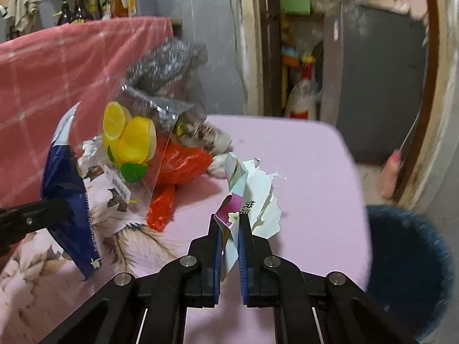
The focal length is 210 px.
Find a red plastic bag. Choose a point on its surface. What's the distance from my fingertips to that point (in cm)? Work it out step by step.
Where the fingertips would meet: pixel (227, 223), depth ≈ 12.9 cm
Red plastic bag: pixel (162, 205), depth ≈ 19.2 cm
Forward = object depth - fingertip depth = 19.2 - 12.9 = 6.3 cm
Right of the fingertips ≈ -6.1 cm
Down from the fingertips ≈ 0.2 cm
Straight-line distance = √(forward² + right² + down²) = √(6.3² + (-6.1)² + 0.2²) = 8.8 cm
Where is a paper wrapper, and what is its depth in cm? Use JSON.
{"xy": [252, 196], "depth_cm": 12.7}
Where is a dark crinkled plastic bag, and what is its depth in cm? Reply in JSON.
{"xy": [63, 181], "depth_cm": 12.0}
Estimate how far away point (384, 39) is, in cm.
62.7
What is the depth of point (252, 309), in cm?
12.5
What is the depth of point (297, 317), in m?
0.05
